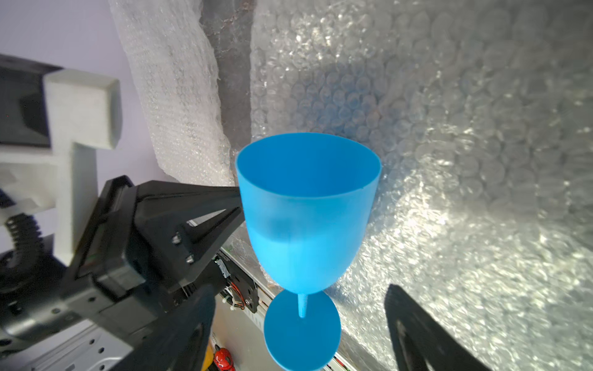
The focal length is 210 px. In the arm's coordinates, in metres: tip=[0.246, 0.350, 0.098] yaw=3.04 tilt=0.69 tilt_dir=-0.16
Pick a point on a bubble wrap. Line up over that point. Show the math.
Bubble wrap: at (458, 84)
Going straight down, the gripper lands at: (333, 259)
Gap right in the image ~ 0.030 m
Gap up in the image ~ 0.084 m
Image right, in the arm's axes = (cos(yaw), sin(yaw)) = (cos(3.04), sin(3.04)) = (-0.995, 0.101)
Image up, in the arm's axes = (-sin(yaw), cos(yaw)) = (-0.101, -0.995)
Move = gap right * image right + gap up * image up = 0.030 * (-0.995, 0.101) + 0.084 * (-0.101, -0.995) = (-0.038, -0.081) m
Goal = tip + move = (0.246, 0.350) + (-0.038, -0.081) = (0.208, 0.269) m
Length of the move = sqrt((-0.038)**2 + (-0.081)**2) = 0.089 m
Lined up already (within 0.02 m)? 0.089 >= 0.02, so no
